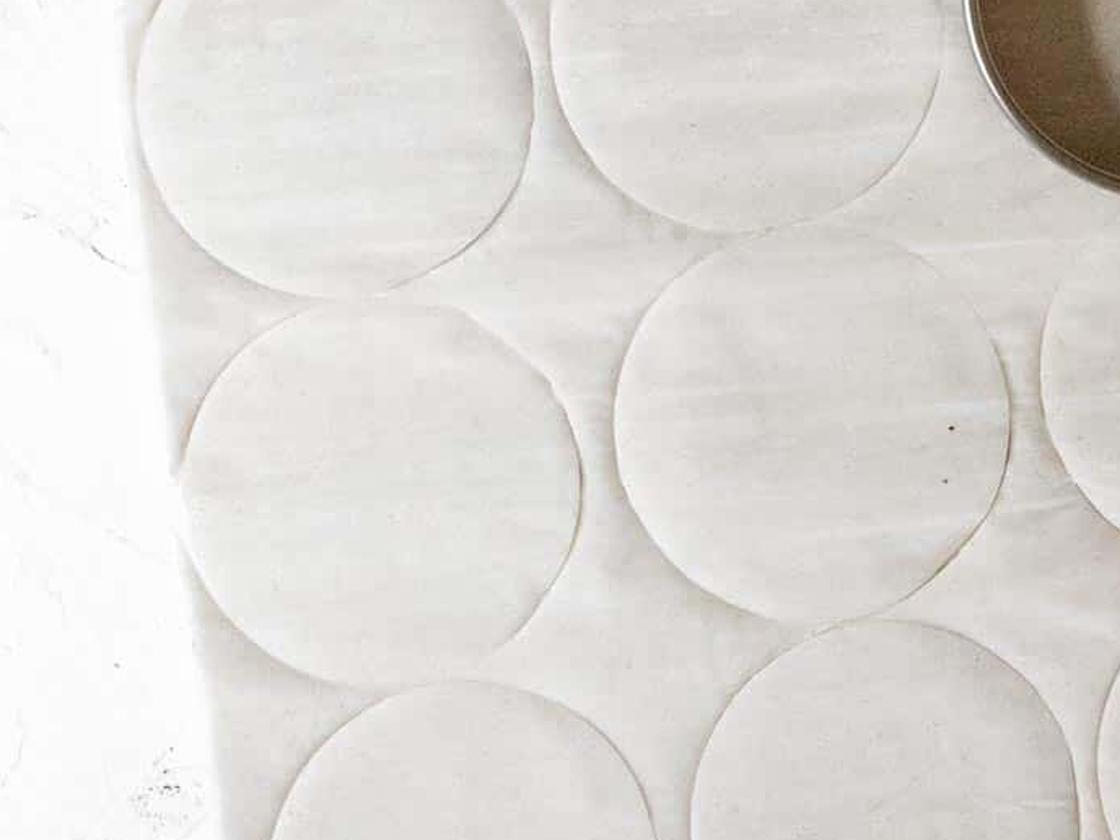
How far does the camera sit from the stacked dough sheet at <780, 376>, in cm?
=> Roughly 42.2 cm from the viewpoint.
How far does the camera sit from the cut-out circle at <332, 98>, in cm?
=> Roughly 42.1 cm from the viewpoint.
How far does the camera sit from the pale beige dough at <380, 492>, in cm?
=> Roughly 41.9 cm from the viewpoint.
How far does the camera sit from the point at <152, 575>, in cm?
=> Roughly 42.7 cm from the viewpoint.
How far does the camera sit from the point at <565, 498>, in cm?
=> Roughly 42.1 cm from the viewpoint.
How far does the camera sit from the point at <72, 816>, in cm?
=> Roughly 42.8 cm from the viewpoint.
